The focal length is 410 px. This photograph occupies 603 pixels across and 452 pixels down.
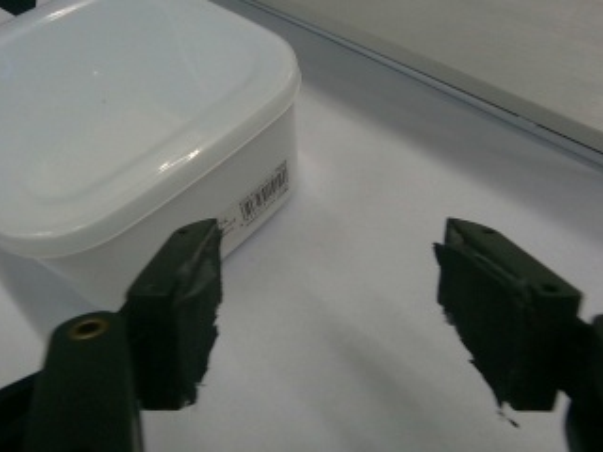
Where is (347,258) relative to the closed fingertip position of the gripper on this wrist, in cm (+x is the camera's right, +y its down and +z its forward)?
(1.2, 0.7, 5.8)

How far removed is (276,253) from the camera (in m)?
0.174

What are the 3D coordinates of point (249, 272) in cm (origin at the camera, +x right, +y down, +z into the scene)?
(-2.2, 1.9, 17.0)

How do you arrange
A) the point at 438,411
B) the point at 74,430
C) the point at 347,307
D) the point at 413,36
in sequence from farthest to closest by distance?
the point at 413,36, the point at 347,307, the point at 438,411, the point at 74,430

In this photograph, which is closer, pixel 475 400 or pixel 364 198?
pixel 475 400

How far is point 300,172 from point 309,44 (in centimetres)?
10.6

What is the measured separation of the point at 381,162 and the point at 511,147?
2.48 inches

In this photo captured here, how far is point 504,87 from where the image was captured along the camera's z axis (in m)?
0.198

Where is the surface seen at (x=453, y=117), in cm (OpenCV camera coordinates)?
(7.8, -5.6, 21.2)

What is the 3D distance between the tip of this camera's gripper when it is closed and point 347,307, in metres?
0.054

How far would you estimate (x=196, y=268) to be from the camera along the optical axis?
8.0cm

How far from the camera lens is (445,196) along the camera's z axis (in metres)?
0.185

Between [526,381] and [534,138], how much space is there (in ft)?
0.533

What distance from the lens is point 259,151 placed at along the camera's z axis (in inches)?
5.78

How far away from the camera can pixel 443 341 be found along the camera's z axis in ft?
0.489

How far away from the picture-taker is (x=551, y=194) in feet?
0.594

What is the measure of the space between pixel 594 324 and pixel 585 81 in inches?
7.03

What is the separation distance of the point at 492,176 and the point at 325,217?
3.16 inches

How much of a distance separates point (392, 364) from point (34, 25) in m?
0.185

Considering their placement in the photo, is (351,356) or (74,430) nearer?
(74,430)

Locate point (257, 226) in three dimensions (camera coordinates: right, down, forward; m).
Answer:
(-0.019, 0.000, 0.177)

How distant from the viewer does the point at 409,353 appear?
0.148 meters

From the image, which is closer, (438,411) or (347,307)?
(438,411)

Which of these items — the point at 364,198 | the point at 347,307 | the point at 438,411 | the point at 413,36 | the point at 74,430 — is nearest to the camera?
the point at 74,430

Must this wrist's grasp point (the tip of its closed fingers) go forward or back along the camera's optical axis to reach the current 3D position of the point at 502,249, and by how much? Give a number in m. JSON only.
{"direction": "back", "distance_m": 0.028}

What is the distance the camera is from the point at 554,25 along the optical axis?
0.223 metres

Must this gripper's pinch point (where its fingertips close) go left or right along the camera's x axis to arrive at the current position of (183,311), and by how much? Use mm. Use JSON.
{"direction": "left", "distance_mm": 28}
